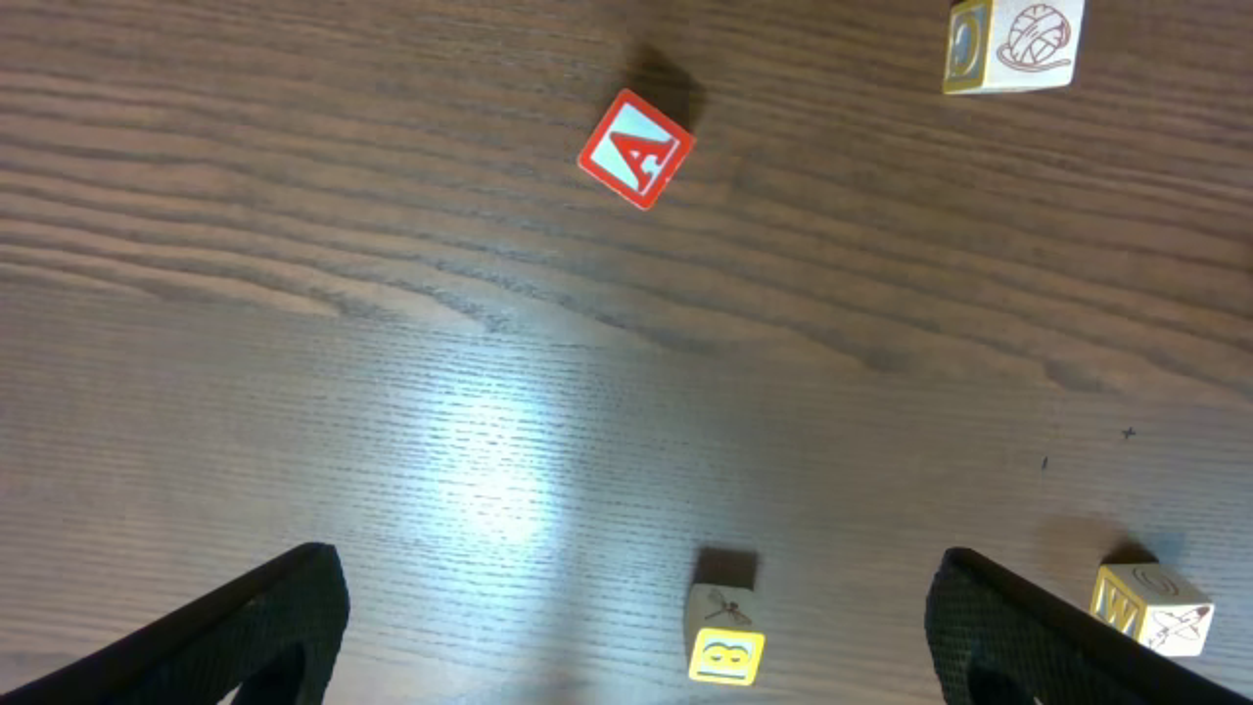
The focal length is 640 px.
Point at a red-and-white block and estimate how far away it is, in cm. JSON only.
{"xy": [637, 147], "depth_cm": 21.4}
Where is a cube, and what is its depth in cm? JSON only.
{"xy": [725, 633], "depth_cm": 27.5}
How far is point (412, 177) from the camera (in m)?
0.245
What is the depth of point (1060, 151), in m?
0.245
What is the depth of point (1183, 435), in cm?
28.4
